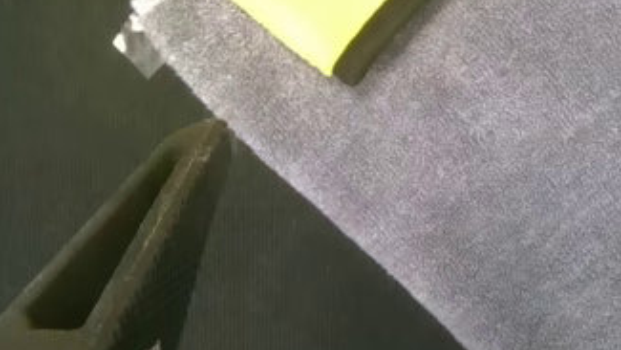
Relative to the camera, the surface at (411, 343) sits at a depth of 9.5 in.
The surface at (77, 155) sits 9.6 in from the camera.
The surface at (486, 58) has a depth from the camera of 8.0 in.
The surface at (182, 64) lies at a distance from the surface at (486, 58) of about 4.0 in.
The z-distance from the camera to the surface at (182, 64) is 8.6 in.
